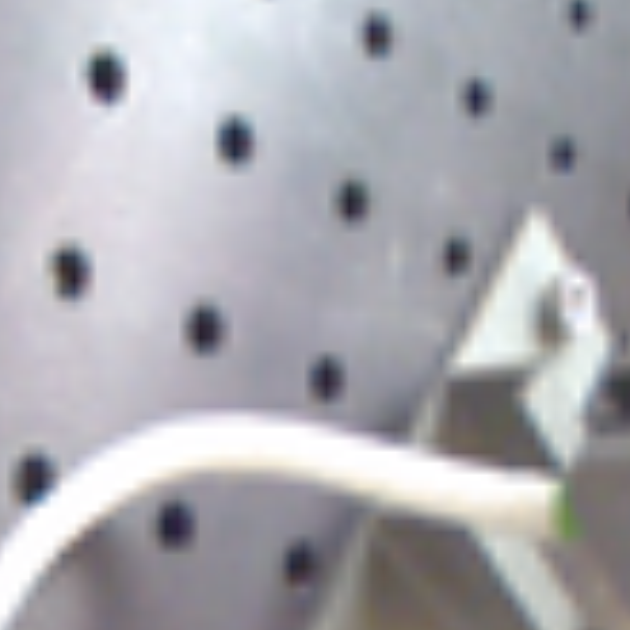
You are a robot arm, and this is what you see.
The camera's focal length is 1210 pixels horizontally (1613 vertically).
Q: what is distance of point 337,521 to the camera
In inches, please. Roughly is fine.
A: 8 inches.
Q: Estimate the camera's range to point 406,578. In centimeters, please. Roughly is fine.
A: 21 centimeters.
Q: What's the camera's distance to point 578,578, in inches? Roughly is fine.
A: 9 inches.
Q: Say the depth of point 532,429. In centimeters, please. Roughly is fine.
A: 20 centimeters.
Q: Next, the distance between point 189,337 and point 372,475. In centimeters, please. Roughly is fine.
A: 5 centimeters.
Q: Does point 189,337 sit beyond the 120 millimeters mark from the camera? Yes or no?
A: Yes.
